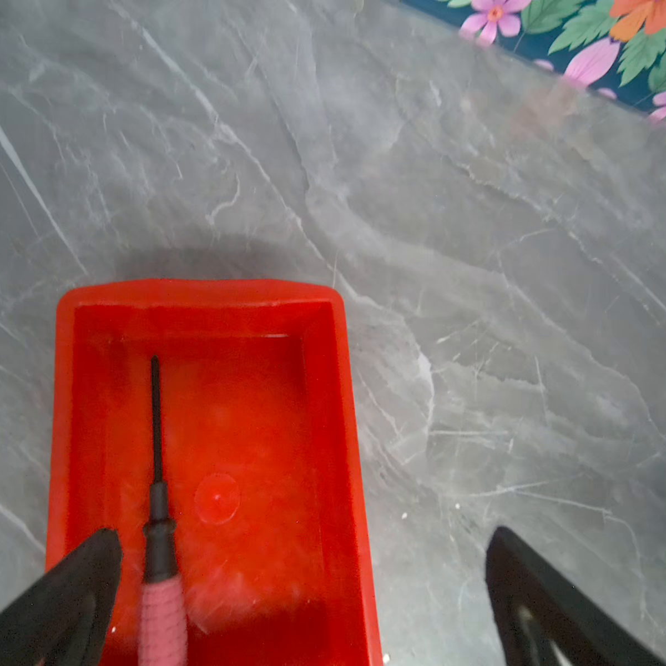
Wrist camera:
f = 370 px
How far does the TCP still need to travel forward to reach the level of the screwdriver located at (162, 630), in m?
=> 0.033 m.
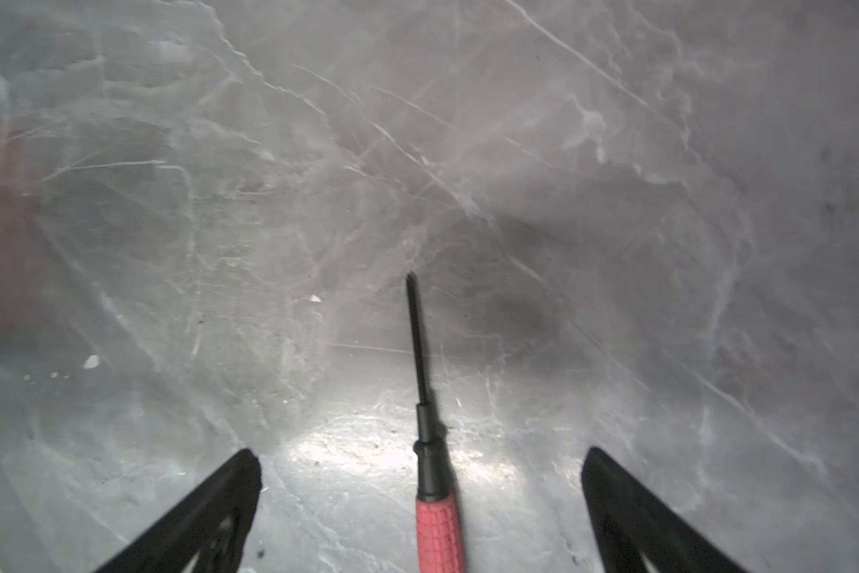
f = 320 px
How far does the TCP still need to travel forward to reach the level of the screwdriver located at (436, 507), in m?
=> 0.034 m.
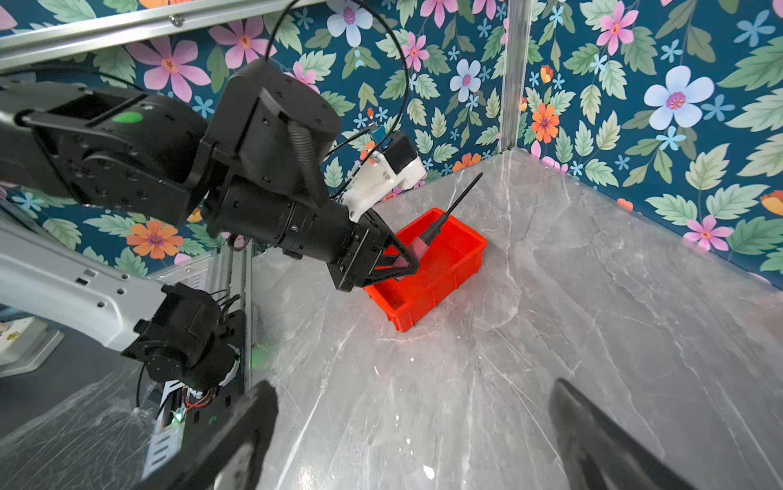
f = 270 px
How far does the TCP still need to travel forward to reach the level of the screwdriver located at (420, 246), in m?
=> 0.239 m.
